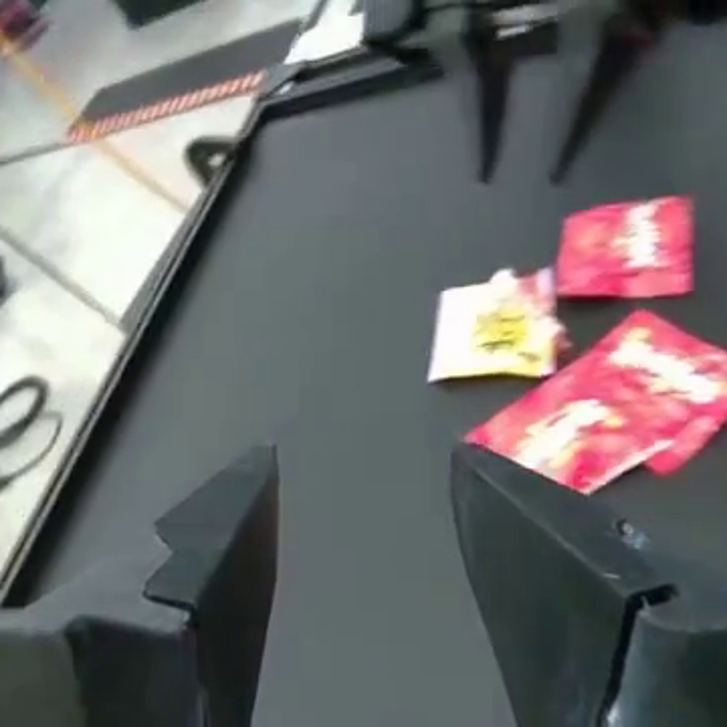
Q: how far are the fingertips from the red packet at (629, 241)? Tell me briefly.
Approximately 38.1 cm.
